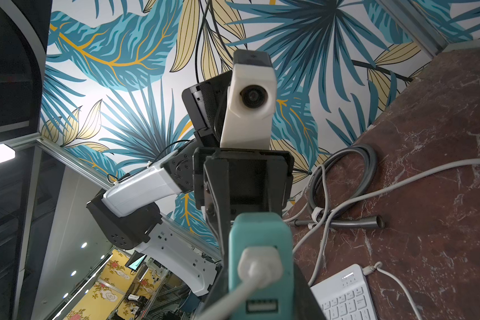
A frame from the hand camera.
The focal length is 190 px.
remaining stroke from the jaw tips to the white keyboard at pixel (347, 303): 11.7 cm
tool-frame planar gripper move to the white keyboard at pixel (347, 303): 14.0 cm to the right, then 22.9 cm down
